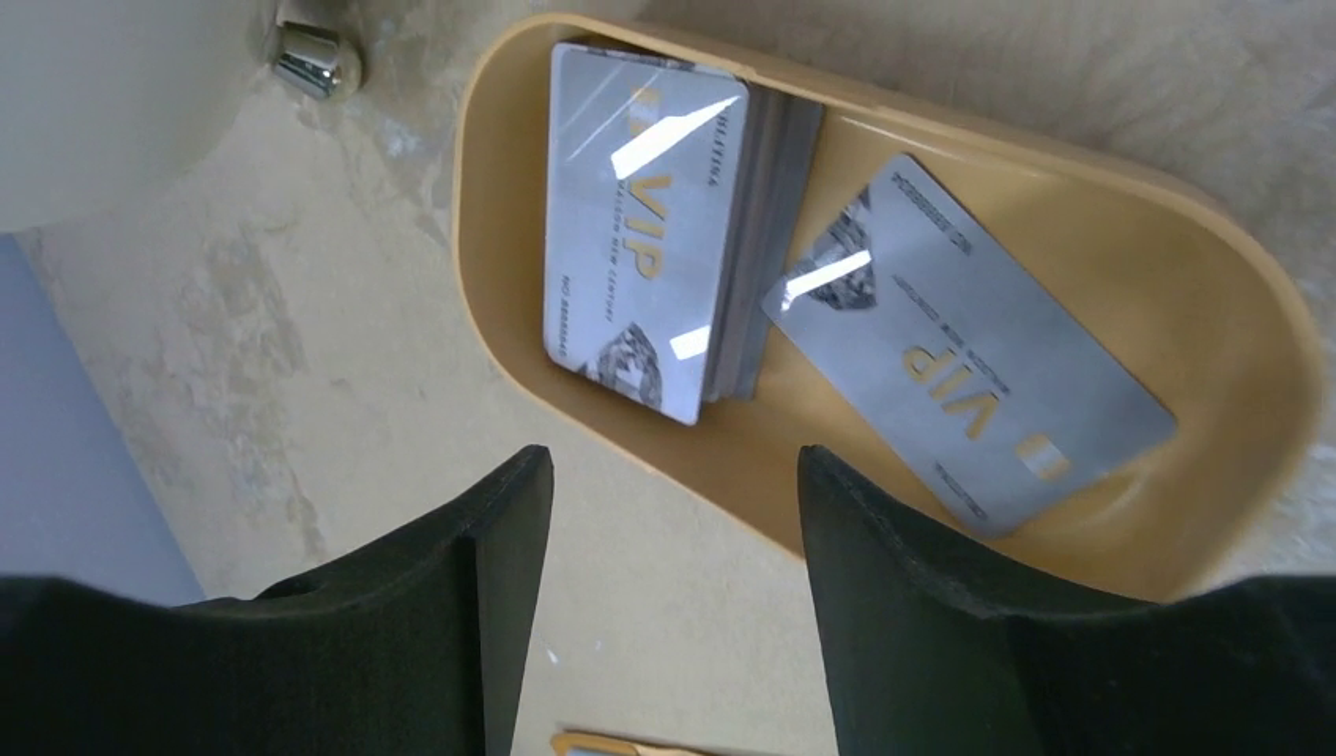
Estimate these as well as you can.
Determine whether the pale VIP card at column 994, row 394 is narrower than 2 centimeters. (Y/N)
N
